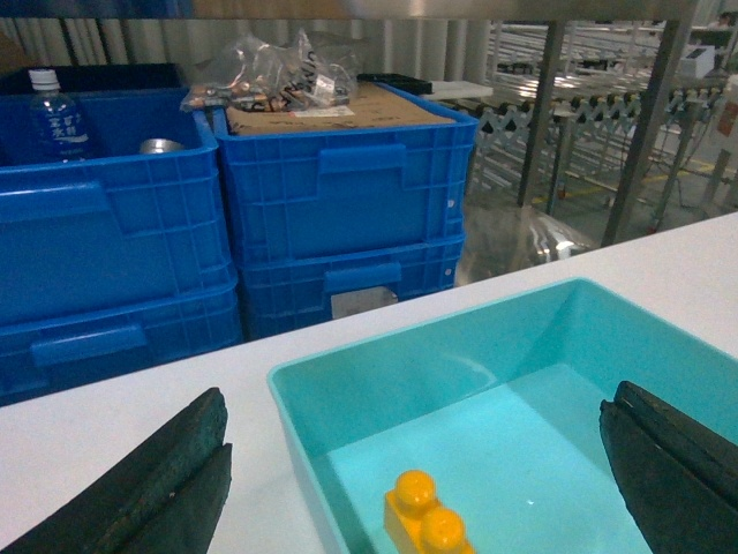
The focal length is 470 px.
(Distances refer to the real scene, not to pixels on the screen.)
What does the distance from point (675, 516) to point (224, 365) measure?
0.47 metres

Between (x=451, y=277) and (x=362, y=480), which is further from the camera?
(x=451, y=277)

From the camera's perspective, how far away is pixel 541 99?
143.5 cm

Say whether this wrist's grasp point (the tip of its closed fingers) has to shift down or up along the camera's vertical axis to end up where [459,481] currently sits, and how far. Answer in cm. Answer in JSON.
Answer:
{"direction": "down", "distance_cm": 12.9}

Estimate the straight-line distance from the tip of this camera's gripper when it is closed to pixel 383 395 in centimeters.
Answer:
29.9

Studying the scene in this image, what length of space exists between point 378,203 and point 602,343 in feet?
1.01

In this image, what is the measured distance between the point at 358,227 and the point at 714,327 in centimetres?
45.3

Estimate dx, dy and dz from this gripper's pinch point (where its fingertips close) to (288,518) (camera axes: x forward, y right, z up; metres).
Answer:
(0.239, -0.074, -0.145)

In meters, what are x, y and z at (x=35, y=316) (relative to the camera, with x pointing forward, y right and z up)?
(0.471, -0.348, -0.028)

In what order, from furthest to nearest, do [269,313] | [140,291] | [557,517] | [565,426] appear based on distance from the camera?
[269,313], [140,291], [565,426], [557,517]

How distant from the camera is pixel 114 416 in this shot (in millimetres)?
431

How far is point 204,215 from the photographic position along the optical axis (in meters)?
0.49

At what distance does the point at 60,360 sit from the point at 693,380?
0.59 metres

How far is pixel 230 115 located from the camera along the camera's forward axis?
62.1cm

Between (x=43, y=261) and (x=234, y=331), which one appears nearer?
(x=43, y=261)

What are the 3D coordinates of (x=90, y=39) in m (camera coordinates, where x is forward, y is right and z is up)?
(1.583, -0.981, 0.854)

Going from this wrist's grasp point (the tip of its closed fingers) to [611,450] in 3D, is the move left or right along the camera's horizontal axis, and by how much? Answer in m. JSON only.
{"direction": "right", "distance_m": 0.043}

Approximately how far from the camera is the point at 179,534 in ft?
0.26

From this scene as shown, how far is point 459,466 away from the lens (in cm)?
38.0

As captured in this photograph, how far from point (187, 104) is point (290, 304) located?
0.31 metres

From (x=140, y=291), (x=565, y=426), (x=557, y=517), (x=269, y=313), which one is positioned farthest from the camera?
(x=269, y=313)

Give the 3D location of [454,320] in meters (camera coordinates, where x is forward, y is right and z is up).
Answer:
(0.394, 0.065, -0.026)

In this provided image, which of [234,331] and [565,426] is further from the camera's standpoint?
[234,331]

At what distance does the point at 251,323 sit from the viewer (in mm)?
634

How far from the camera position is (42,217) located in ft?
1.37

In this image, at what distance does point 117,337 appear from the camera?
49.5 centimetres

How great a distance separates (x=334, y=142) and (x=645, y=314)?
36.4 cm
